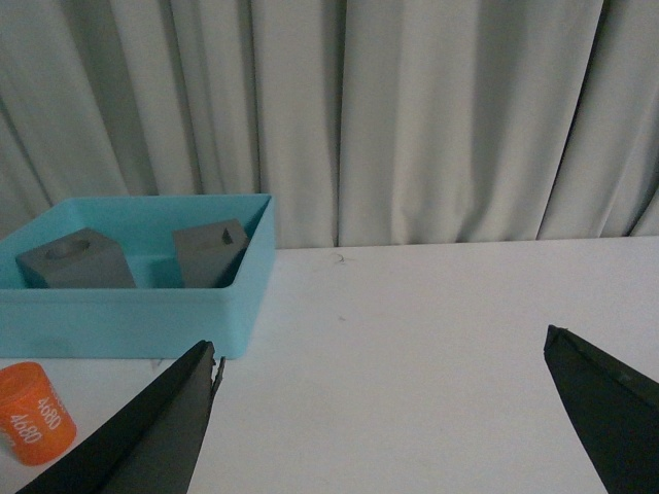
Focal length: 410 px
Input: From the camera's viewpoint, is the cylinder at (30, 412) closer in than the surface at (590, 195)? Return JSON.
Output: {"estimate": true}
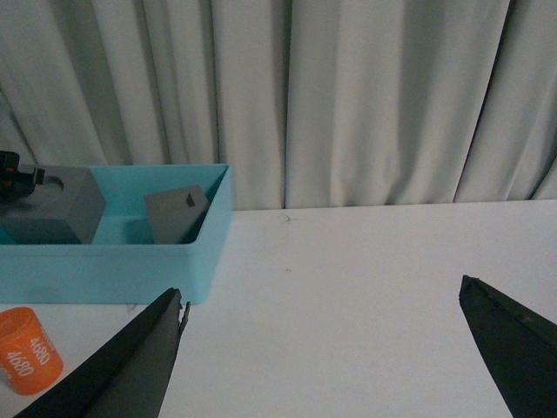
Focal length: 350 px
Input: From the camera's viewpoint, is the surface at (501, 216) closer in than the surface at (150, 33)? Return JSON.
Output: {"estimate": false}
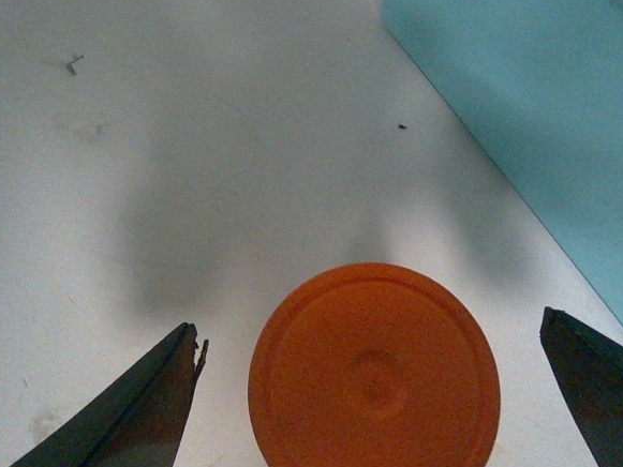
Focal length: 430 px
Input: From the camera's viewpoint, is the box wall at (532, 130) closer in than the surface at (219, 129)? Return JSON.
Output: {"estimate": true}
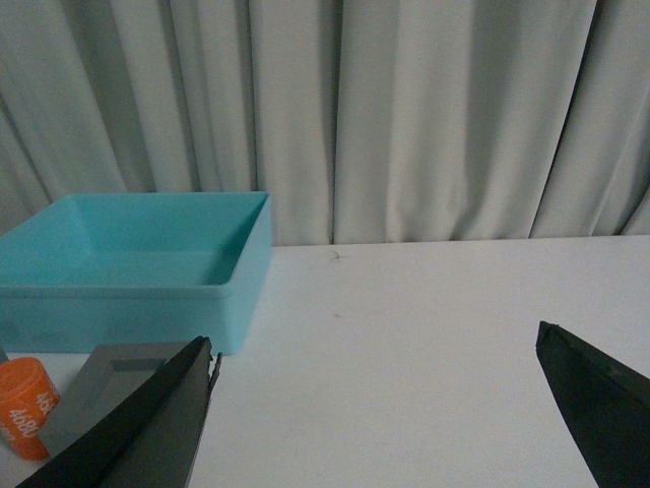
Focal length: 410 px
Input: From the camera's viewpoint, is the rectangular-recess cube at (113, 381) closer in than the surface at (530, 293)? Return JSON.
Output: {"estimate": true}
